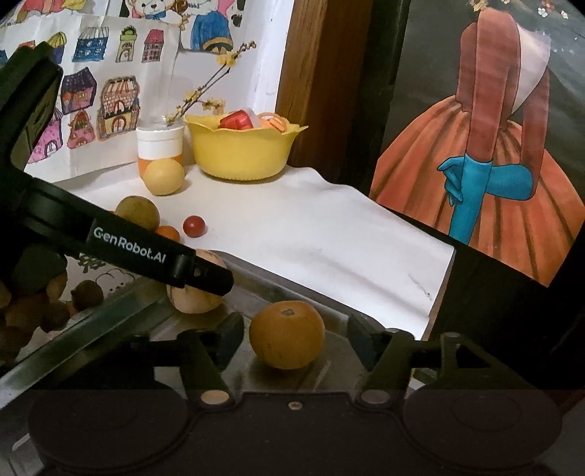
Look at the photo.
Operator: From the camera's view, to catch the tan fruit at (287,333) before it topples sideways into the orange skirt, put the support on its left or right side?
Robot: right
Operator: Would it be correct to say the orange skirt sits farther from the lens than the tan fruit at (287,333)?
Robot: yes
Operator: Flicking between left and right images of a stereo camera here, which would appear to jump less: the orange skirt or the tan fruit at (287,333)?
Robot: the orange skirt
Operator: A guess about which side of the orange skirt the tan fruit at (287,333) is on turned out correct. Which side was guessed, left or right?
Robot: left
